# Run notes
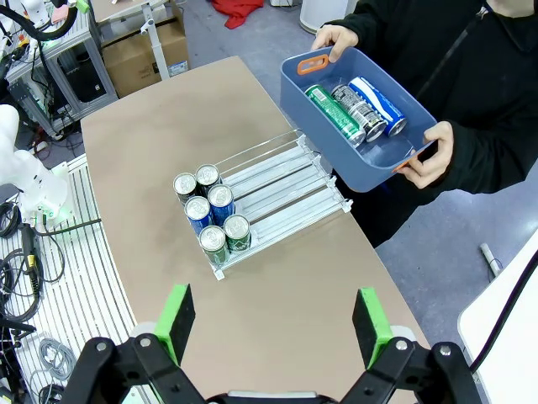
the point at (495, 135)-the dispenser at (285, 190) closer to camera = the point at (495, 135)
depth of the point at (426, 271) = 1655 mm
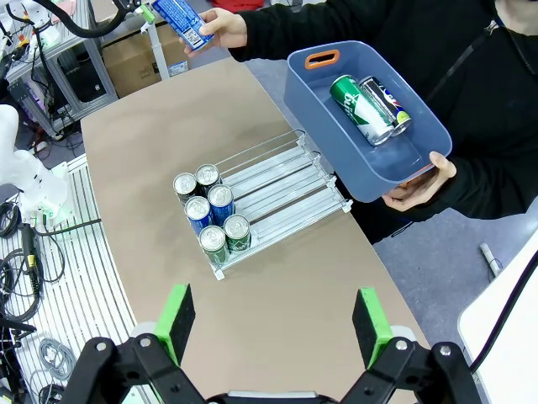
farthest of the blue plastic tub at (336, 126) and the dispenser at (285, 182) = the dispenser
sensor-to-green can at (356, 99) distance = 487 mm
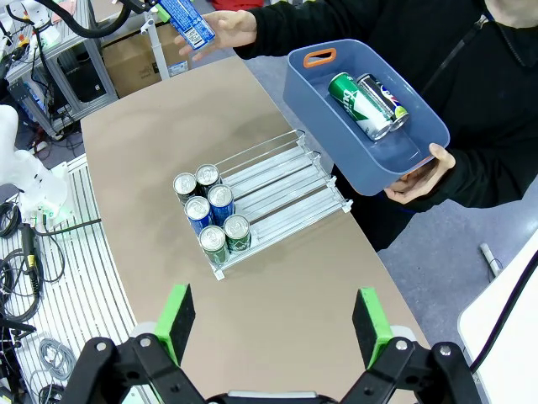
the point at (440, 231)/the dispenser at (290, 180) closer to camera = the dispenser at (290, 180)
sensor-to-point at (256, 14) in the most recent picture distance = 530 mm
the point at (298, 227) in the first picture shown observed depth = 736 mm
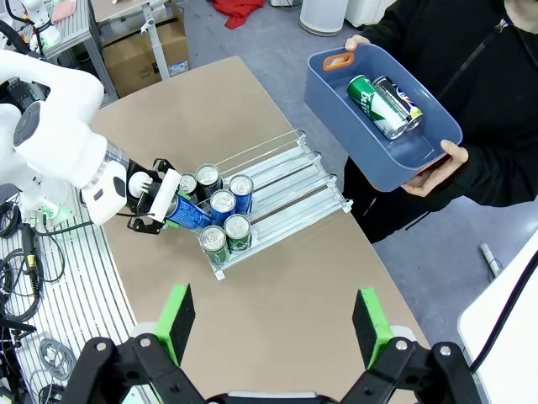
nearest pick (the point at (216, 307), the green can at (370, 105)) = the green can at (370, 105)
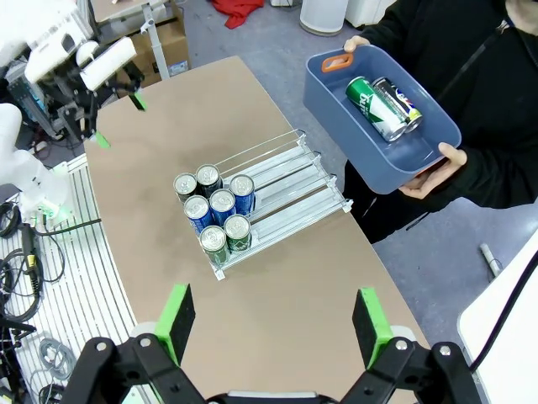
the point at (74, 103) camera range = 351 mm
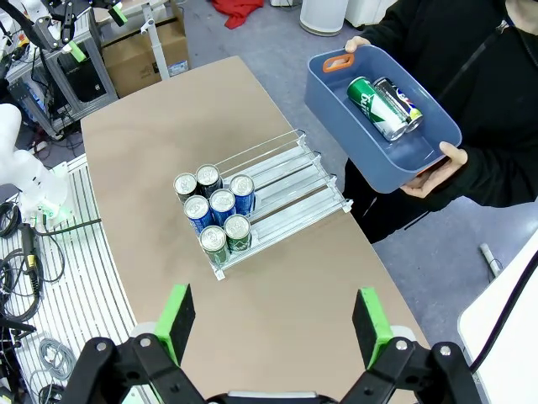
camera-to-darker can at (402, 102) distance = 510 mm
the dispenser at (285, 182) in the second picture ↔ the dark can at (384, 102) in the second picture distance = 359 mm
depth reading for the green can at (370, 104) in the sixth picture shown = 521 mm
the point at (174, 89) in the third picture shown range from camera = 906 mm
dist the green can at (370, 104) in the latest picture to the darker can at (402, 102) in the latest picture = 66 mm
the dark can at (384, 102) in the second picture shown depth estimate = 486 mm
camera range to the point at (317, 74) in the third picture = 539 mm
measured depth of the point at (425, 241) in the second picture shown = 1723 mm
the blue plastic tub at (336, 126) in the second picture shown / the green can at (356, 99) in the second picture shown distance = 95 mm
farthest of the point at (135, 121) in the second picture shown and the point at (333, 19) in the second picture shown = the point at (135, 121) in the second picture shown
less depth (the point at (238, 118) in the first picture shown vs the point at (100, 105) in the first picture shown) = the point at (238, 118) in the first picture shown
